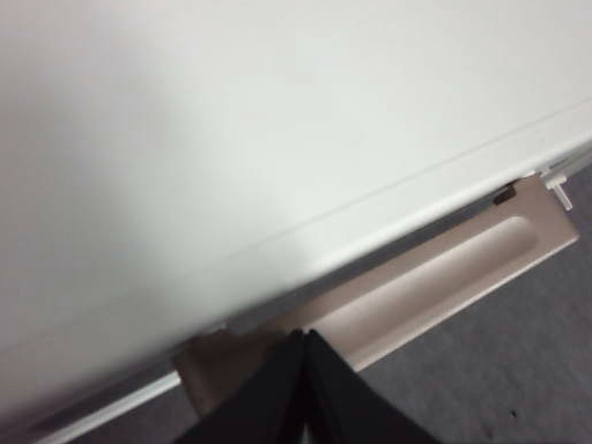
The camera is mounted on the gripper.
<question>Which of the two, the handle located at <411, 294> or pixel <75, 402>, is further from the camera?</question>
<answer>The handle located at <411, 294> is the more distant one.</answer>
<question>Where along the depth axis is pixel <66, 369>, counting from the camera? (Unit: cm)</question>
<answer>It's about 11.0 centimetres away.</answer>
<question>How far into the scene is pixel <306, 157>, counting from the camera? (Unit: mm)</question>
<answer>The camera is 137 millimetres from pixel <306, 157>.</answer>
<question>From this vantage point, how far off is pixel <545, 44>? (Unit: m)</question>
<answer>0.168 metres from the camera.</answer>
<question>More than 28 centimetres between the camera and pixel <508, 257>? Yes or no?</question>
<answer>no</answer>
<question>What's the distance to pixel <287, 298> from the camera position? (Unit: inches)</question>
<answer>5.6 inches or so.</answer>
